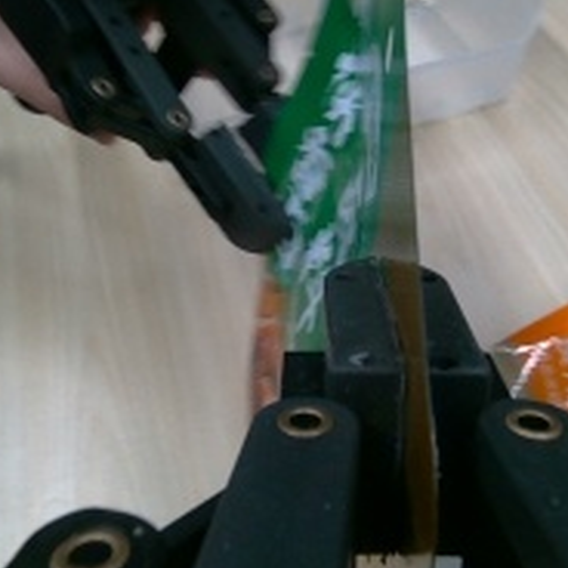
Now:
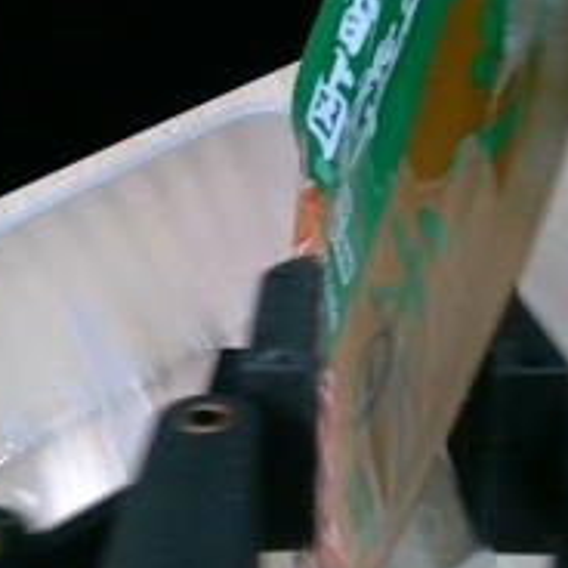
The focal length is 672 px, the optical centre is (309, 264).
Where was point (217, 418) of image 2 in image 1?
on the gripper
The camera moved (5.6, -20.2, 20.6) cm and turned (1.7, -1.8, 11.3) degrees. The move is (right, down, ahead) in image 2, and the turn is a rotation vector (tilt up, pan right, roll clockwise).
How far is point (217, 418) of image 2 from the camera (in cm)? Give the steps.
In image 1: it moves with the camera, so can't triangulate
Estimated depth: about 7.3 cm
